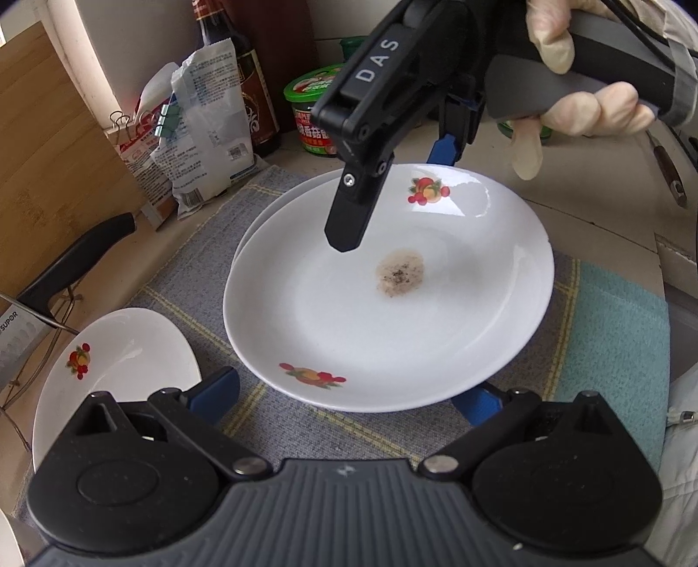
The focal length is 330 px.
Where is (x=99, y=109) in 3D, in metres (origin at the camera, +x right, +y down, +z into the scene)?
(-0.313, -0.229, 0.270)

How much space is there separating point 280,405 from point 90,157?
0.260 meters

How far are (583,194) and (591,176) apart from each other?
0.045 meters

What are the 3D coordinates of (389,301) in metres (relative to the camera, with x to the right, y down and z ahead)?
(0.023, 0.006, 0.169)

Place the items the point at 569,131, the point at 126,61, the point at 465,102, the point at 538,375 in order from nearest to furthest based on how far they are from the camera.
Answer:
1. the point at 569,131
2. the point at 465,102
3. the point at 538,375
4. the point at 126,61

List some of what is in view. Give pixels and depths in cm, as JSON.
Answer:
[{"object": "brown speckled residue", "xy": [400, 279], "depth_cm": 17.7}, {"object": "soiled plate", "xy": [393, 314], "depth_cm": 16.3}]

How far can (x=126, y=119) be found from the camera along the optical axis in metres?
0.246

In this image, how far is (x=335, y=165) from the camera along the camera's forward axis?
1.014 feet

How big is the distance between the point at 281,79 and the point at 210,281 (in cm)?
25.1

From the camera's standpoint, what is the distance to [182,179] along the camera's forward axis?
0.893 ft

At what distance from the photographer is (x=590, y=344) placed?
16.0 centimetres

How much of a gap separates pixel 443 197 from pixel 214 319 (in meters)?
0.179

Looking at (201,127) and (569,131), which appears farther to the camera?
(201,127)

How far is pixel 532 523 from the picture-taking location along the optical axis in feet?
0.122

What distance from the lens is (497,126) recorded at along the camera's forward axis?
326mm

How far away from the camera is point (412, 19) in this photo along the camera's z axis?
0.081 meters

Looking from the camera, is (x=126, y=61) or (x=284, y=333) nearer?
(x=284, y=333)

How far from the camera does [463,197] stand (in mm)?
187
